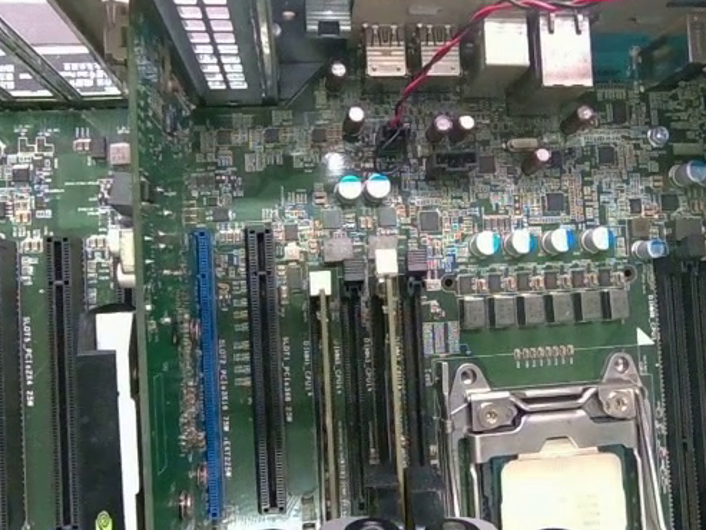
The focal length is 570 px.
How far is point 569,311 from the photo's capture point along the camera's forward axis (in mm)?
191

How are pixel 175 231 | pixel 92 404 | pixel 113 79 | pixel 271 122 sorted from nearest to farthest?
pixel 92 404, pixel 175 231, pixel 113 79, pixel 271 122

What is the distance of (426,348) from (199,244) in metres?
0.082

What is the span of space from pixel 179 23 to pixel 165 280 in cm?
6.0

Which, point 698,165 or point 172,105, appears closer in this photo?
point 172,105

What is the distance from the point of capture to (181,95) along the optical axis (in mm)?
160

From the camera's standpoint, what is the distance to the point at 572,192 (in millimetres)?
200

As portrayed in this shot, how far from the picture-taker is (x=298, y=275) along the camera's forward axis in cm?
18.9

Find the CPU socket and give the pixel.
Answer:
(562, 487)

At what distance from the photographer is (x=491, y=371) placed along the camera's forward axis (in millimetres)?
193

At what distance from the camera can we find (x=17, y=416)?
17.7cm

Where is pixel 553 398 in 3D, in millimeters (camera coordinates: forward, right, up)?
(190, 68, -45)

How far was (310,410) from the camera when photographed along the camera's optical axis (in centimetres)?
18.7

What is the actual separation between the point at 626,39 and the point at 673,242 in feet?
0.238

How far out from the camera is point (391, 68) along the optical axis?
0.595ft

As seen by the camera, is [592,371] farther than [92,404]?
Yes

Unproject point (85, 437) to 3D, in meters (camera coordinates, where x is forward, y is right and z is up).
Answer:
(0.115, -0.054, -0.035)
